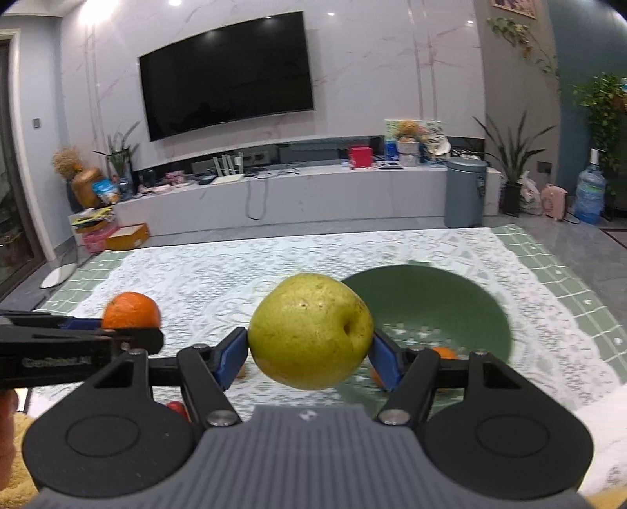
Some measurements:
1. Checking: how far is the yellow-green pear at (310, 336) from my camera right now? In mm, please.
I'd say 113 millimetres.
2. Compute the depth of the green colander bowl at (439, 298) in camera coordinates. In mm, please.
I'd estimate 325 millimetres.
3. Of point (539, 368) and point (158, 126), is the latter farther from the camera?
Yes.
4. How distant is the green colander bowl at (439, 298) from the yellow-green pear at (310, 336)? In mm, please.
Roughly 263 millimetres in a straight line.
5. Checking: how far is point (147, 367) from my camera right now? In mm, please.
Estimated at 75 millimetres.
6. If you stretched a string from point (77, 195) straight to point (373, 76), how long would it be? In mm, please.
It's about 2487 millimetres.
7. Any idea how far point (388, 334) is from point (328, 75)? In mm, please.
1801 millimetres
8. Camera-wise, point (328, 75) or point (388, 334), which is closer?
That's point (388, 334).
